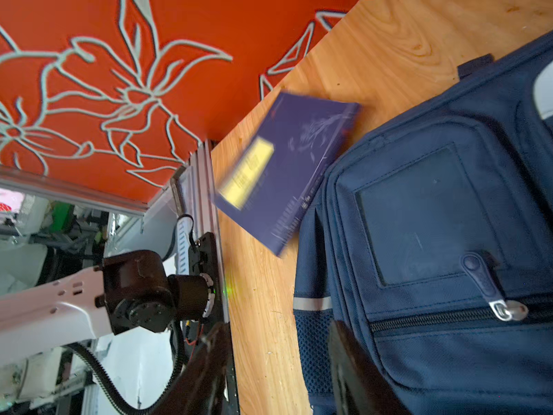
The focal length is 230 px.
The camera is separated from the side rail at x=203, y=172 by 506 mm.
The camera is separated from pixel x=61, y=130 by 442 mm.
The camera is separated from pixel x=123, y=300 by 269 mm.
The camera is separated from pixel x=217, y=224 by 430 mm.
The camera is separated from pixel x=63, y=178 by 534 mm.
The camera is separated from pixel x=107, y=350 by 587 mm.
